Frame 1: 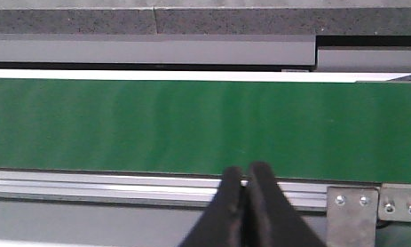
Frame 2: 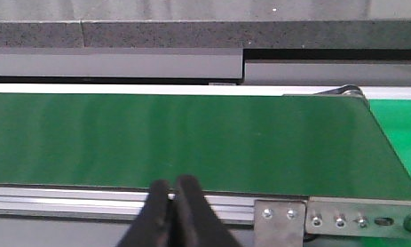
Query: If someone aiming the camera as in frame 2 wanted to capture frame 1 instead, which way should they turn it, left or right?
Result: left
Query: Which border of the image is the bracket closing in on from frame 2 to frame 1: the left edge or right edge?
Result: right edge
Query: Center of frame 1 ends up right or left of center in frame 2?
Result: left
